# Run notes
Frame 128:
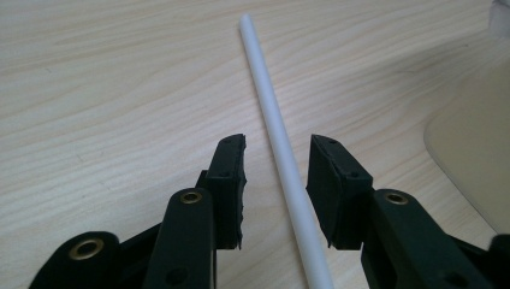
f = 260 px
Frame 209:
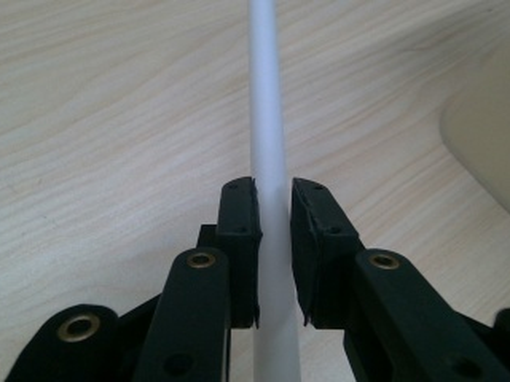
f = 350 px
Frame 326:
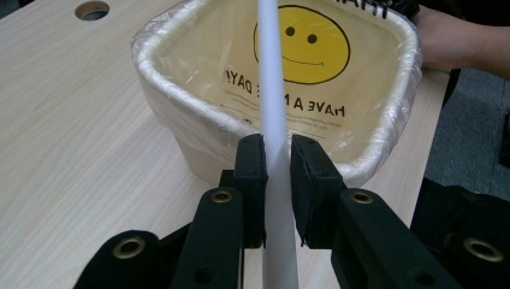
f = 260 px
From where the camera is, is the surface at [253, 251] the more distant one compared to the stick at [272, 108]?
yes
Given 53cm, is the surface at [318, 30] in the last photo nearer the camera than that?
yes
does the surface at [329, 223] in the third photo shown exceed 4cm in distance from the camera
yes
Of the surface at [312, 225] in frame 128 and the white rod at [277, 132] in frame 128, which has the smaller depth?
The nearer one is the surface at [312, 225] in frame 128.
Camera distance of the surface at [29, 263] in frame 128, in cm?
It's about 12.8cm away.
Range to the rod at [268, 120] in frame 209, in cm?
12.8cm from the camera.
